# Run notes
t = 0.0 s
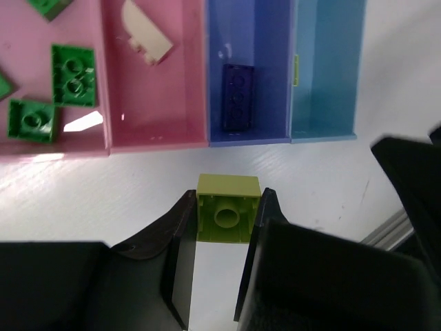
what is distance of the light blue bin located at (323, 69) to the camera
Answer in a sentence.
The light blue bin located at (323, 69) sits 29.2 centimetres from the camera.
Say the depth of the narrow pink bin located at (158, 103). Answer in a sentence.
The range from the camera to the narrow pink bin located at (158, 103) is 26.5 centimetres.
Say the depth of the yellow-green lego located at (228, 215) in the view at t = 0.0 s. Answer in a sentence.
The range from the camera to the yellow-green lego located at (228, 215) in the view at t = 0.0 s is 14.4 centimetres.
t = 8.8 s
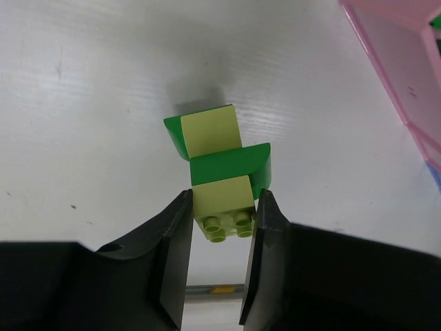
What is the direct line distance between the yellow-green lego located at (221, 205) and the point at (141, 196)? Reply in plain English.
Straight-line distance, the yellow-green lego located at (221, 205) to the point at (141, 196): 14.0 centimetres.
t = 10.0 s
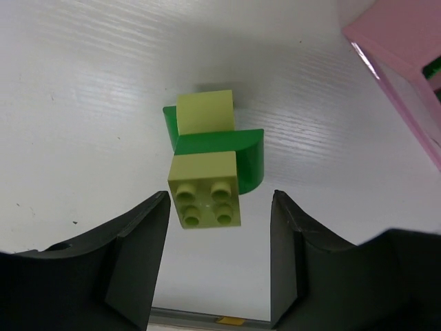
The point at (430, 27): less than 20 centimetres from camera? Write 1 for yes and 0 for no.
1
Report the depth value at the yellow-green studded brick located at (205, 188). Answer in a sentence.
The estimated depth of the yellow-green studded brick located at (205, 188) from the camera is 12.2 centimetres.
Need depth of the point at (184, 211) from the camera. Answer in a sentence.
Measured from the camera, the point at (184, 211) is 13.0 centimetres away.
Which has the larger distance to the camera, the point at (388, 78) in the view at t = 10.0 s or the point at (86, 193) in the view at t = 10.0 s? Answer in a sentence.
Of the point at (388, 78) in the view at t = 10.0 s and the point at (86, 193) in the view at t = 10.0 s, the more distant from the viewpoint is the point at (86, 193) in the view at t = 10.0 s.
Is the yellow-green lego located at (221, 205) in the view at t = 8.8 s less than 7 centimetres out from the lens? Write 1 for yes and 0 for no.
0
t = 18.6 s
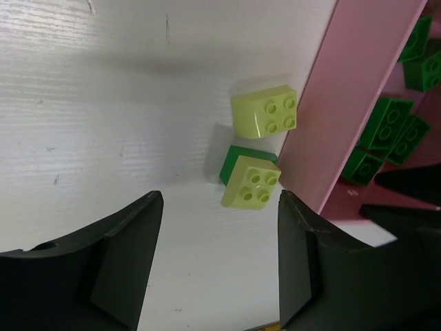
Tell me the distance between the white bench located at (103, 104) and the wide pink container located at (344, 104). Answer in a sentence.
A straight line from the white bench located at (103, 104) to the wide pink container located at (344, 104) would be 16.3 centimetres long.
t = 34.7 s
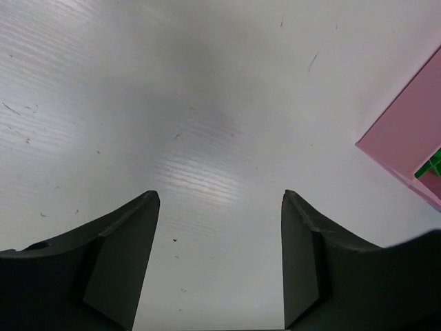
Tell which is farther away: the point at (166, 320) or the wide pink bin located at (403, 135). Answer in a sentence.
Out of the point at (166, 320) and the wide pink bin located at (403, 135), the one further from the camera is the point at (166, 320).
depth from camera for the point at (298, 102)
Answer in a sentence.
The point at (298, 102) is at a depth of 25.1 centimetres.
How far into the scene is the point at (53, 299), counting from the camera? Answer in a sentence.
In camera coordinates, the point at (53, 299) has a depth of 6.2 centimetres.
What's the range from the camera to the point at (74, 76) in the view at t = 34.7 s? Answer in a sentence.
The camera sees the point at (74, 76) in the view at t = 34.7 s at a depth of 18.3 centimetres.
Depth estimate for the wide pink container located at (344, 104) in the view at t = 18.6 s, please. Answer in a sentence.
The camera is separated from the wide pink container located at (344, 104) in the view at t = 18.6 s by 18.1 centimetres.
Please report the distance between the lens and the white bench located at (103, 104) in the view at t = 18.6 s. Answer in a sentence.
The white bench located at (103, 104) in the view at t = 18.6 s is at a depth of 18.3 centimetres.
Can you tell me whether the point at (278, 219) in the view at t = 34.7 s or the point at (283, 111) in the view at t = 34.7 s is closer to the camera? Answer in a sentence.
Looking at the point at (278, 219) in the view at t = 34.7 s and the point at (283, 111) in the view at t = 34.7 s, what sits nearer the lens is the point at (283, 111) in the view at t = 34.7 s.
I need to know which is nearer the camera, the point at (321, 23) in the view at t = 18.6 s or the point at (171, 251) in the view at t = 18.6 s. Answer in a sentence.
Of the point at (171, 251) in the view at t = 18.6 s and the point at (321, 23) in the view at t = 18.6 s, the one nearer the lens is the point at (321, 23) in the view at t = 18.6 s.
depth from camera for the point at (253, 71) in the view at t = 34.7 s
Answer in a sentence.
The camera depth at the point at (253, 71) in the view at t = 34.7 s is 22.2 centimetres.
